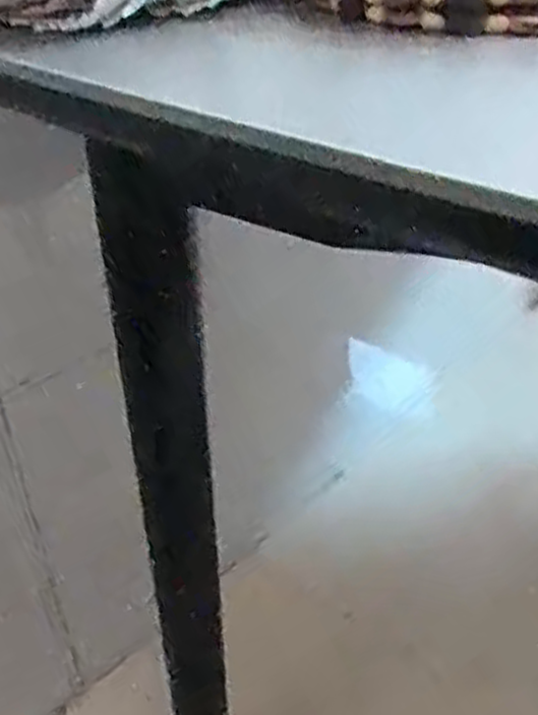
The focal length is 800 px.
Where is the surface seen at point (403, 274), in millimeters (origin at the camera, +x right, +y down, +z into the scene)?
(209, -129, 1235)

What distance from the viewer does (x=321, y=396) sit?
1332 millimetres

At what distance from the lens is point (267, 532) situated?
122.5 centimetres

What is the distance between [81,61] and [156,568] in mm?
431

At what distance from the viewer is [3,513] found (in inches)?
25.42

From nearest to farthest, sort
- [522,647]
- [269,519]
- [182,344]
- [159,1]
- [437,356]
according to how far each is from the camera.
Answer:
1. [159,1]
2. [182,344]
3. [522,647]
4. [269,519]
5. [437,356]

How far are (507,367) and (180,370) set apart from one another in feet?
3.51

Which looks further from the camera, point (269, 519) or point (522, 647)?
point (269, 519)

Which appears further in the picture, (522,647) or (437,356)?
(437,356)

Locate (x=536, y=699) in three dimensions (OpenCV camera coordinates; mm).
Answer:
(265, 338, 806)

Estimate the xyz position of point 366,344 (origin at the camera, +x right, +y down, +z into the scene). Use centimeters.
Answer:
(15.8, -2.1, 129.4)

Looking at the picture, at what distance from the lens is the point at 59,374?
22.82 inches

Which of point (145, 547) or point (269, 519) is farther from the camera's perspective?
point (269, 519)

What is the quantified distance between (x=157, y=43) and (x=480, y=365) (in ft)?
3.90

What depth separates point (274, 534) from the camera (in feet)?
4.00

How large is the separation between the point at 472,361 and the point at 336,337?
13.03 inches

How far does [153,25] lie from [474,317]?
1.16 m

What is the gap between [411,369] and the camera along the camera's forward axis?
134.1cm

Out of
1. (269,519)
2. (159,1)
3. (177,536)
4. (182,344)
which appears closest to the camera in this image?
(159,1)

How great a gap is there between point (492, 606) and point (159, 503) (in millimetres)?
394

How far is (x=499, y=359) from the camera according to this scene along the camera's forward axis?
149.1cm

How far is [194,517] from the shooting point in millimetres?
654

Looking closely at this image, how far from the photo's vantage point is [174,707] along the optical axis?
2.264 feet
